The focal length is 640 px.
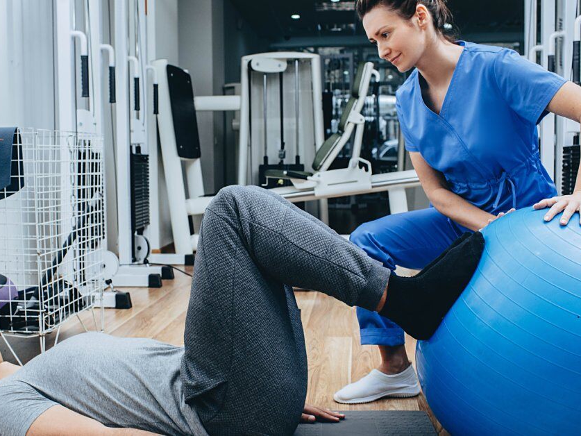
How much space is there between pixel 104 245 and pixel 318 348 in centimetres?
107

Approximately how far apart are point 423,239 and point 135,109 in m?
2.20

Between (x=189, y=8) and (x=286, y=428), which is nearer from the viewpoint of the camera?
(x=286, y=428)

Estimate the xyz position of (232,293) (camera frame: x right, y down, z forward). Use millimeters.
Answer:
(-99, 128, 1080)

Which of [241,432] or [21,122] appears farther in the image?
[21,122]

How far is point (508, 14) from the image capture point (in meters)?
7.73

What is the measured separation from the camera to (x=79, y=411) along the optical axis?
1123 millimetres

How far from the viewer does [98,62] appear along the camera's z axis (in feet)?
9.01

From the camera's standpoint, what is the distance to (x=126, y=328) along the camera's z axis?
2.32 meters

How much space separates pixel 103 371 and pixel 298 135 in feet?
12.7

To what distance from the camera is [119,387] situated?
1135 mm

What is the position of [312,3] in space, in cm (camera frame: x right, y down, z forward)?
(24, -232, 691)

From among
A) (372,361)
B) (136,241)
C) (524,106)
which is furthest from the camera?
(136,241)

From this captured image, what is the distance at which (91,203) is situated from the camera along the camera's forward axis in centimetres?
226

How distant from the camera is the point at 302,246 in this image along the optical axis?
1083mm

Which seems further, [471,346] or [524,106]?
[524,106]

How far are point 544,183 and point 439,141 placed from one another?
0.25 metres

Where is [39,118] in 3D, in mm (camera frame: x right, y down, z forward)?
(-1185, -470, 2943)

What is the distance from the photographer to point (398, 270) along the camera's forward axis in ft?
10.4

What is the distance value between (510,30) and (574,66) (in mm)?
6674

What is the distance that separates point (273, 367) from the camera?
3.61 feet

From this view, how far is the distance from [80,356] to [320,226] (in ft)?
1.66

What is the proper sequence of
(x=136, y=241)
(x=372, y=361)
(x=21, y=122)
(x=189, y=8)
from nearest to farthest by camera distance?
1. (x=372, y=361)
2. (x=21, y=122)
3. (x=136, y=241)
4. (x=189, y=8)
